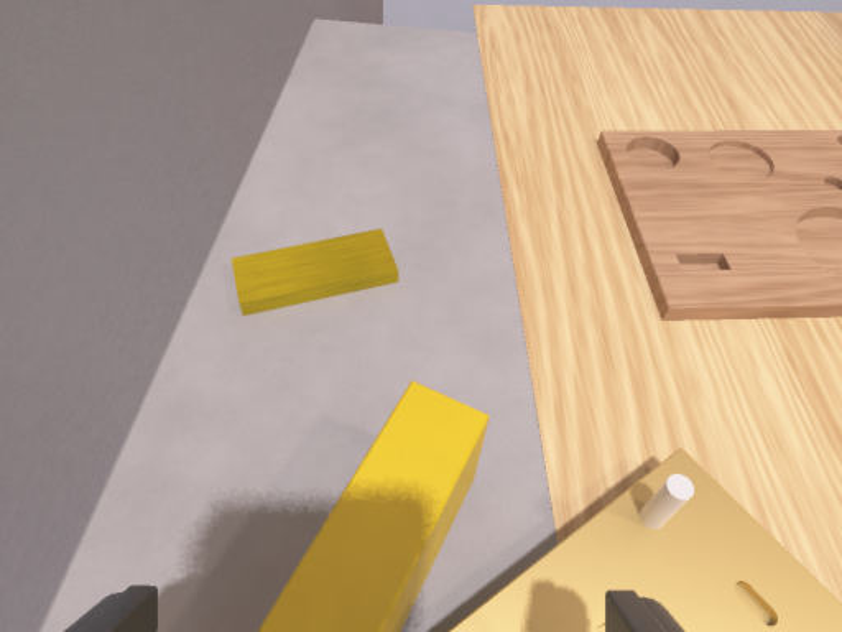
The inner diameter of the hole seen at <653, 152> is 1.0 in.
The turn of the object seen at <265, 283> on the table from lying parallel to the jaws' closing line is 18 deg.
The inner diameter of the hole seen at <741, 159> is 1.2 in.
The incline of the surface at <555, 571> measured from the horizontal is 0 deg.
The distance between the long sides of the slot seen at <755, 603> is 0.2 in.
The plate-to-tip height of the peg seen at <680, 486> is 0.9 in.
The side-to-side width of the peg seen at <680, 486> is 0.3 in.
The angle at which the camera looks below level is 52 deg.
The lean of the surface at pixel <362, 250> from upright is 90 deg.
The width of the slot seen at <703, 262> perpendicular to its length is 0.4 in.
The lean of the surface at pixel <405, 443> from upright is 90 deg.
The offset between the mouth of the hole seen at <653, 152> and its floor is 0.3 in.
